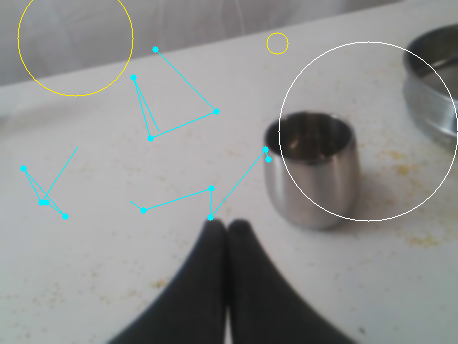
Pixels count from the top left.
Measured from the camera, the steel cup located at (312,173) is 11.2 inches away.
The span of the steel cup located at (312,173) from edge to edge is 2.7 inches.
